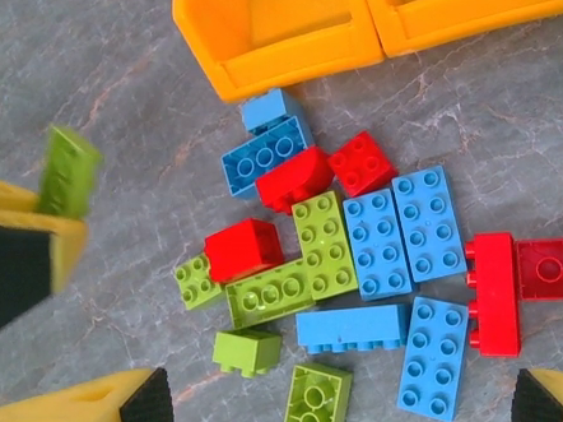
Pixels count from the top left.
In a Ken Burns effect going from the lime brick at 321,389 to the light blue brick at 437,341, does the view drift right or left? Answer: right
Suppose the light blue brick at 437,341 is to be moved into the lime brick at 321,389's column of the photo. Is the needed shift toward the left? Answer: yes
